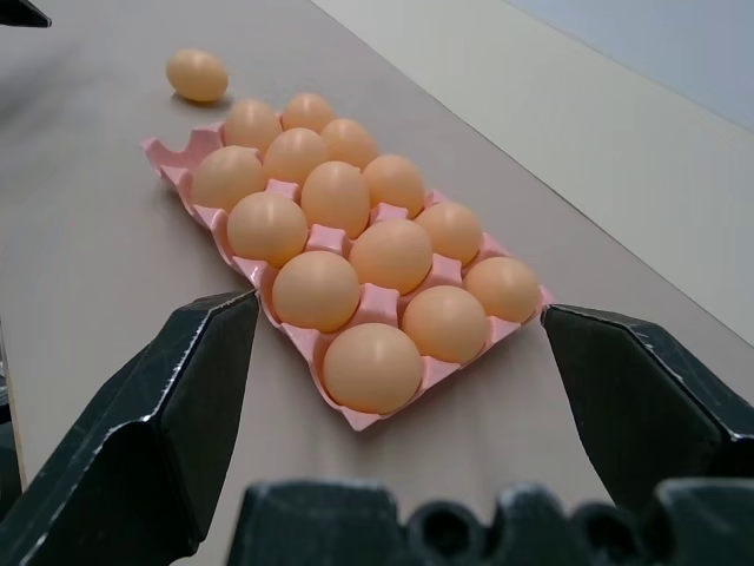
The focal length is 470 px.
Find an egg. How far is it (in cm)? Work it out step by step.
Pixel: (372, 368)
Edges: (323, 368), (423, 368)
Span in pixels = 423 - 323 = 100 px
Actual span ≈ 4.3 cm
Depth = focal length * actual span / span in pixels = 470 * 4.3 / 100 = 20.2 cm
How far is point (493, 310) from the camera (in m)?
0.235
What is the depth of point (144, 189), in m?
0.309
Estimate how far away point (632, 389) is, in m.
0.071
